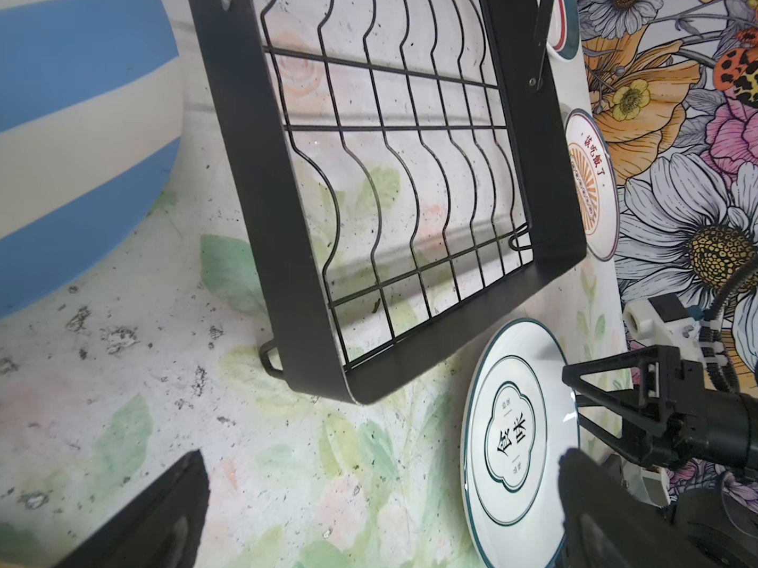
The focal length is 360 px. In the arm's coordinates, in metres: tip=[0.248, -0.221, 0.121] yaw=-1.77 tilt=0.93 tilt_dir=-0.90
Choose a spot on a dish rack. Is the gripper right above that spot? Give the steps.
Dish rack: at (382, 84)
Going straight down, the gripper lands at: (234, 416)
Gap right in the image ≈ 0.085 m
Gap up in the image ≈ 0.205 m
Image right, in the arm's axes = (cos(yaw), sin(yaw)) = (cos(-1.77), sin(-1.77)) = (-0.198, -0.980)
Image up, in the arm's axes = (-sin(yaw), cos(yaw)) = (0.980, -0.198)
Move = gap right × image right + gap up × image up = 0.085 × (-0.198, -0.980) + 0.205 × (0.980, -0.198) = (0.184, -0.124) m
New position = tip + move = (0.248, -0.221) + (0.184, -0.124) = (0.432, -0.345) m
Distance to move = √(0.184² + (-0.124)²) = 0.222 m
Lined up (within 0.02 m)? 0.222 ≥ 0.02, so no
